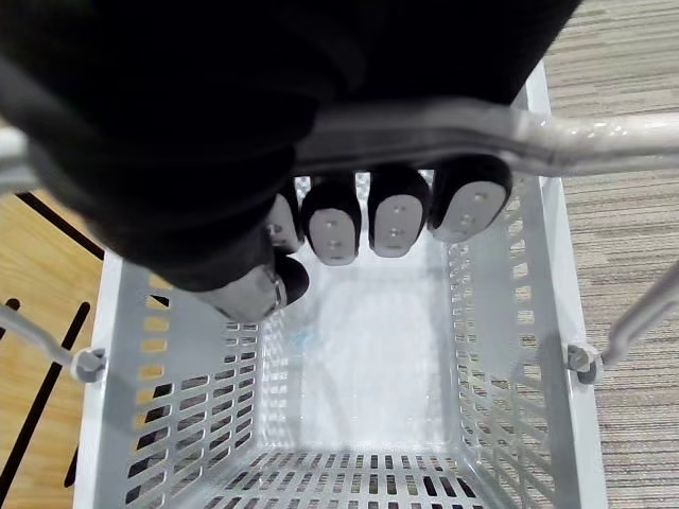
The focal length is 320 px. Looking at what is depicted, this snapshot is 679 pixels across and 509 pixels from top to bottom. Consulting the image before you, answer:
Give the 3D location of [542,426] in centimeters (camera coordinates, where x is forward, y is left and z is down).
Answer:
(17.9, -11.8, 8.9)

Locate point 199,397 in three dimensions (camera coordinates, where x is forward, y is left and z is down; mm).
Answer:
(258, 105, 105)

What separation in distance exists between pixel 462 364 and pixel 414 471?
0.363ft

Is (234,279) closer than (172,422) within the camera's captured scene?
Yes

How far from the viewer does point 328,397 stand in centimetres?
34.4

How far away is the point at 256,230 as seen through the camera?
6.9 centimetres

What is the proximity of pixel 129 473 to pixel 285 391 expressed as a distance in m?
0.17

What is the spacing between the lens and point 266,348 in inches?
14.21

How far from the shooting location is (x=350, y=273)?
14.77 inches

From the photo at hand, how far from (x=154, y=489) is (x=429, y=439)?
0.797 feet

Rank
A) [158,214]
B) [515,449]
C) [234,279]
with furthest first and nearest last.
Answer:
[515,449]
[234,279]
[158,214]

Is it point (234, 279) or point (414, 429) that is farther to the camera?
point (414, 429)

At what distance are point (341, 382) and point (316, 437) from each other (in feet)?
0.20

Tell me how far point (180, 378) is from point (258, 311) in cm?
16.9

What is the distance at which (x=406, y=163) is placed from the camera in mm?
80

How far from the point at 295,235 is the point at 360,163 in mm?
32

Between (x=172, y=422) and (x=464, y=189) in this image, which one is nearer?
(x=464, y=189)

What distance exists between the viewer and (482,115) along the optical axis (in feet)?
0.22

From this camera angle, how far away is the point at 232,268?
0.07 meters

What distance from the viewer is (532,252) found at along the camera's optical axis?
0.538ft

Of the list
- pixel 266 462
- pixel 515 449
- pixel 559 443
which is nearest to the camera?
pixel 559 443

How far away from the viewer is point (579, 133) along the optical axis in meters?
0.07

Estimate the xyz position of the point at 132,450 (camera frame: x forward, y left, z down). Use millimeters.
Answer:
(184, 115, 106)
